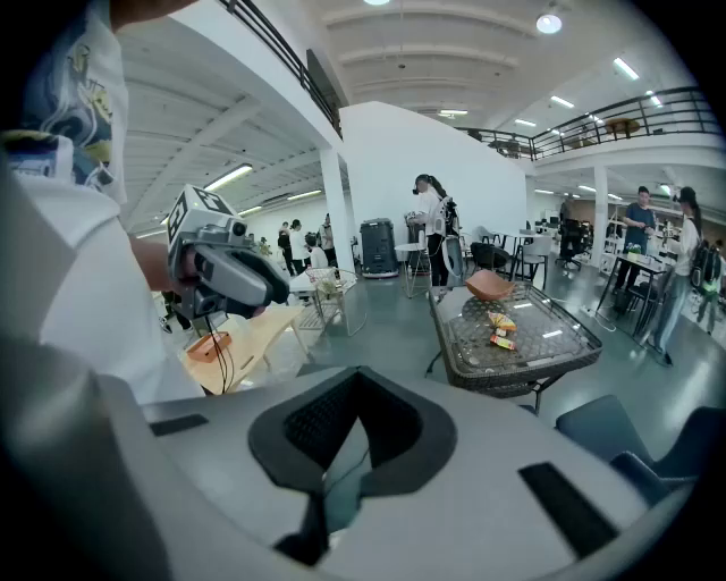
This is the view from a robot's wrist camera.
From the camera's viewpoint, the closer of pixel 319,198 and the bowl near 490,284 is the bowl near 490,284.
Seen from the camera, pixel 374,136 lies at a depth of 2.84m.
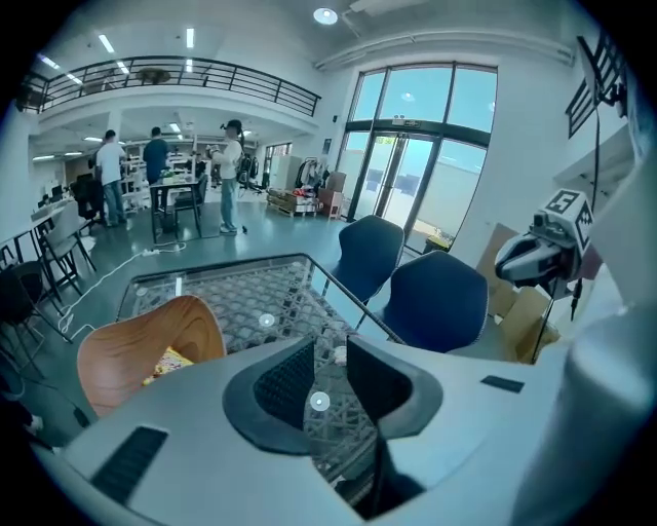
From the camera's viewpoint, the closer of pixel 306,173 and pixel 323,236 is pixel 323,236.
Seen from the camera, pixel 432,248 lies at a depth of 2.48m.
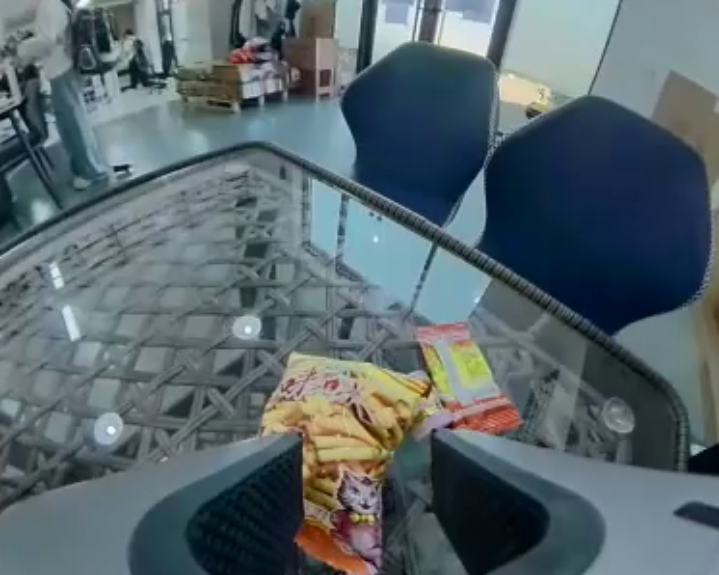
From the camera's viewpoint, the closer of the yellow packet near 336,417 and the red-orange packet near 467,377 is the yellow packet.
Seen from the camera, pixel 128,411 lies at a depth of 0.15m.
